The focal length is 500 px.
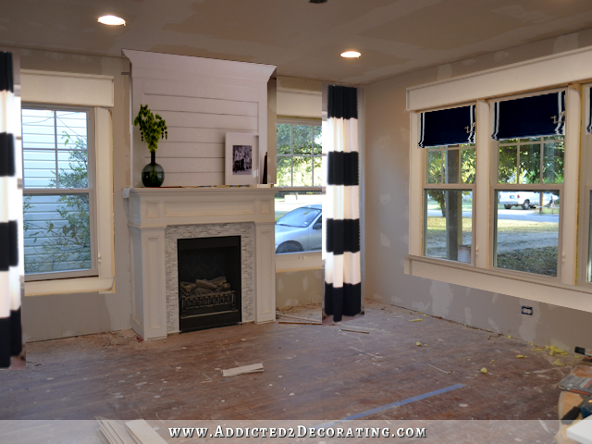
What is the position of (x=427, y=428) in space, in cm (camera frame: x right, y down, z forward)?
(74, 116, 283)

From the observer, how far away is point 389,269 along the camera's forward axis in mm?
5629

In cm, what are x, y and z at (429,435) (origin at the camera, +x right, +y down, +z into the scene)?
(73, 117, 276)

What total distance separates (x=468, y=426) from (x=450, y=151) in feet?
9.36

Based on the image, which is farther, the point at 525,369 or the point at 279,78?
the point at 279,78

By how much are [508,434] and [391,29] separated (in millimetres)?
2762

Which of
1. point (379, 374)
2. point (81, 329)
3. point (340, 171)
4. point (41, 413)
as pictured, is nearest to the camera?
point (41, 413)

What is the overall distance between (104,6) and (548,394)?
12.2 ft

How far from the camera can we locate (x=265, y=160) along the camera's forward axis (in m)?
5.25

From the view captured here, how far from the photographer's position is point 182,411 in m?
3.06

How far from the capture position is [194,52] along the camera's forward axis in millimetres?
4281

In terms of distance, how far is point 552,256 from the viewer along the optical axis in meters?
4.16

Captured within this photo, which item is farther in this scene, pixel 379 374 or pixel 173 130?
pixel 173 130

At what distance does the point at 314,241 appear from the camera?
5734mm

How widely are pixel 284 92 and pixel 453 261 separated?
246 cm

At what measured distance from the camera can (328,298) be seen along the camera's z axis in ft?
17.6

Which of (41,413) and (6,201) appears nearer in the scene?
(41,413)

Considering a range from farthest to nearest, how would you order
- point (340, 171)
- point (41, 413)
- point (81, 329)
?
point (340, 171), point (81, 329), point (41, 413)

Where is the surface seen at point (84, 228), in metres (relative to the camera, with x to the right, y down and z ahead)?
(-1.94, 0.06, 4.64)

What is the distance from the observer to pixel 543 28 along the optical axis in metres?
3.68

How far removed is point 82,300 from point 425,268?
335 centimetres

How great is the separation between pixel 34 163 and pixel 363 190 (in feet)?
11.1

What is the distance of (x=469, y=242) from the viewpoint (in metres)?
4.81
